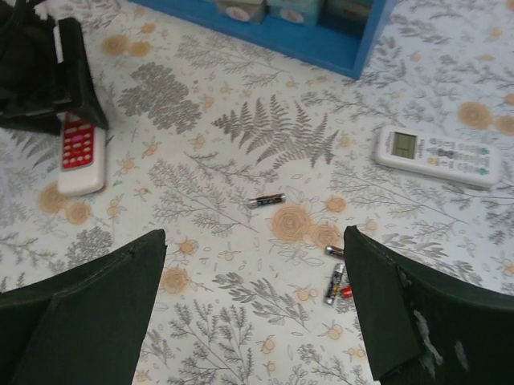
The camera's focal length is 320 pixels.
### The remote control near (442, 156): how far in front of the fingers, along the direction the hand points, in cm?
17.5 cm

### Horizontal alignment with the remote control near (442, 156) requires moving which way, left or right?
right

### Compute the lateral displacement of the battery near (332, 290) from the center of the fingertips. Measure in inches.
3.1 in right

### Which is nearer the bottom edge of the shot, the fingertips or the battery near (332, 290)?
the battery near (332, 290)

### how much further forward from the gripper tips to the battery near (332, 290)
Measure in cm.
5.2 cm

